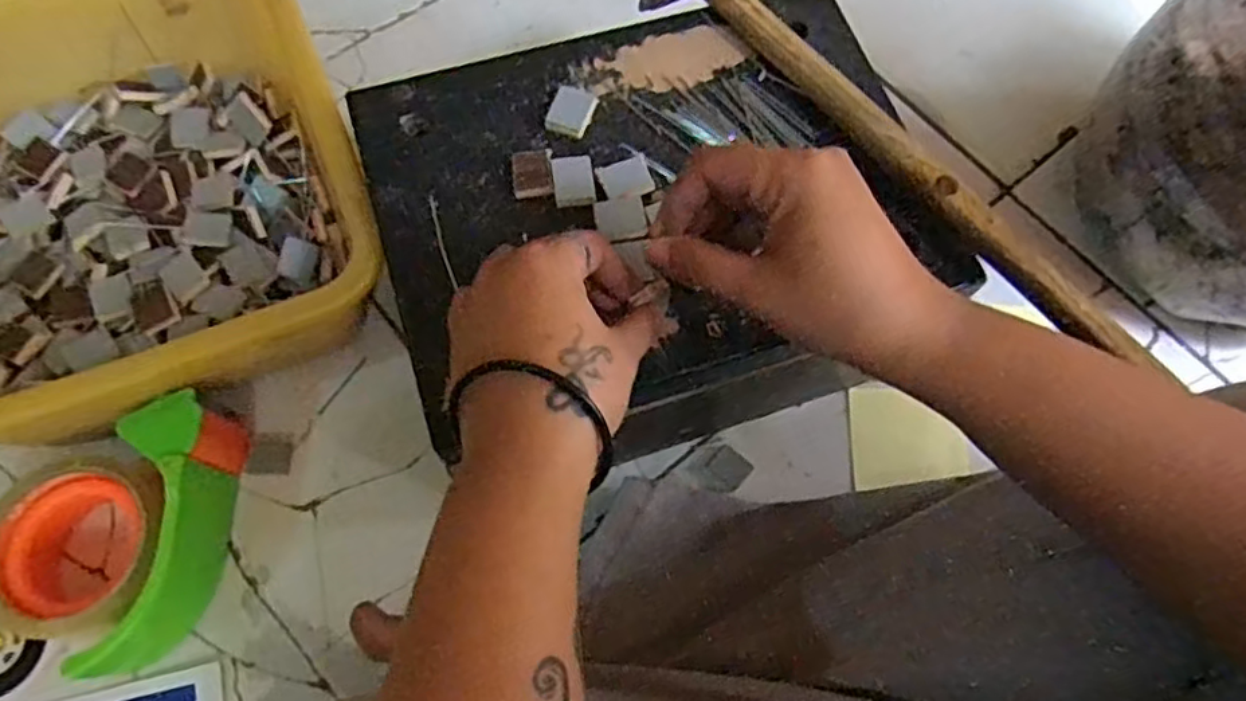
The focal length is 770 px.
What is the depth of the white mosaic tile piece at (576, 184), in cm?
38.4
